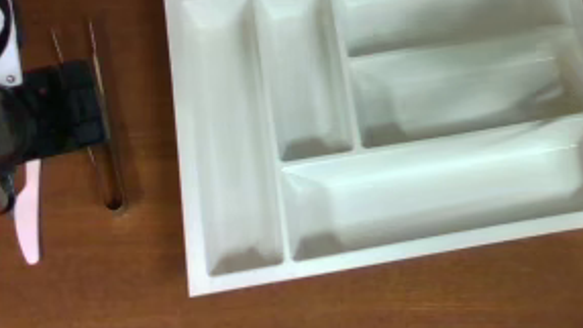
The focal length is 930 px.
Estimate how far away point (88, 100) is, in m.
0.71
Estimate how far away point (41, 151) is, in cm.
68.6
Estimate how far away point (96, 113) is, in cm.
71.3
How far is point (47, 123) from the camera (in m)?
0.69
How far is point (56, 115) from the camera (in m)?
0.69
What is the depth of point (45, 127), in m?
0.69
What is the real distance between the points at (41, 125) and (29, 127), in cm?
2.5
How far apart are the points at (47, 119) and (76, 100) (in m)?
0.03
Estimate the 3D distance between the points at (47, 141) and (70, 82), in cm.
5.2
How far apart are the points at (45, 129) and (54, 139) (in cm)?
0.9
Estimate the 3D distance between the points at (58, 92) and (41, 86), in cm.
1.2
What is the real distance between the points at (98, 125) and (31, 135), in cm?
5.5
